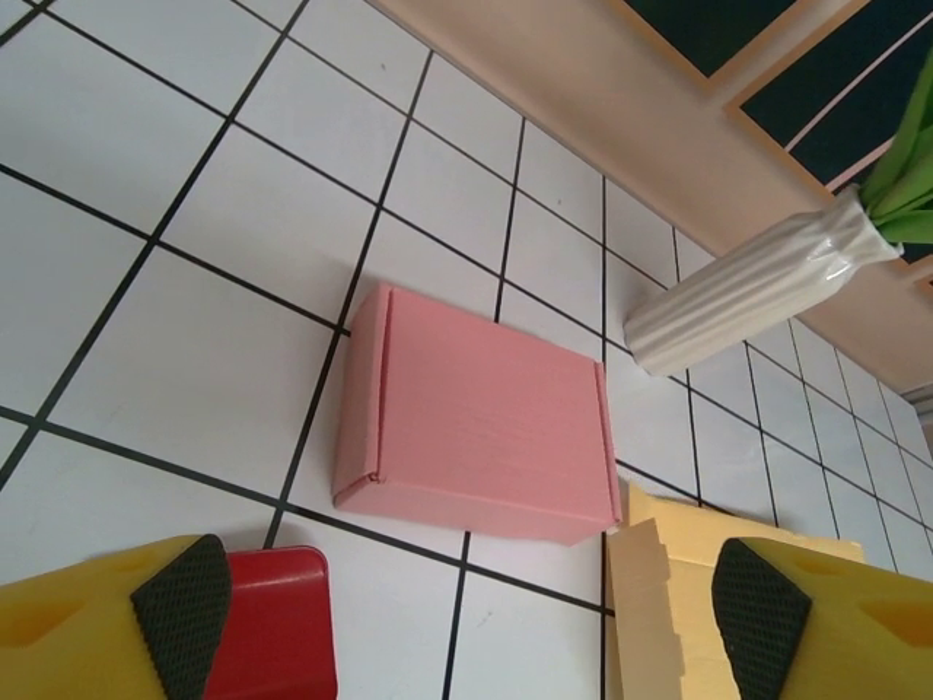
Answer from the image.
Prompt: Would rotating the camera to the right push the paper box at x=687, y=582 further from the centre of view?
Response: No.

Prompt: To drag the paper box at x=687, y=582 toward the centre of the photo, which way should it be pulled, right or left?
Response: Left.

